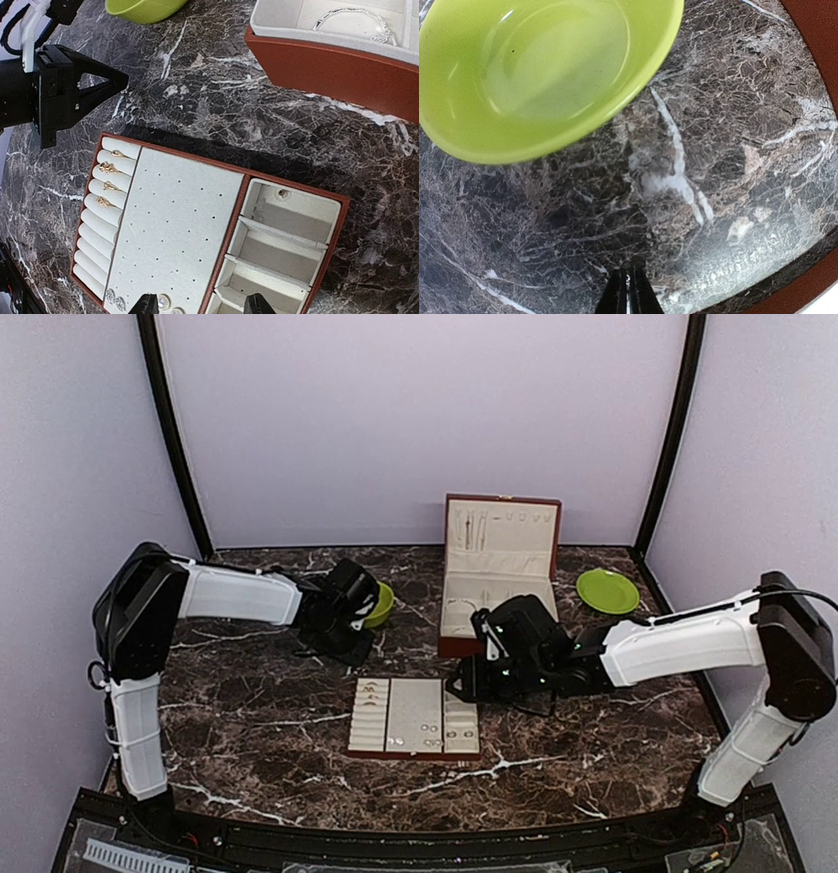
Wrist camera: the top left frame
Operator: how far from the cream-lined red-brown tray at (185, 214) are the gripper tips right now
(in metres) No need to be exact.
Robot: 0.08 metres
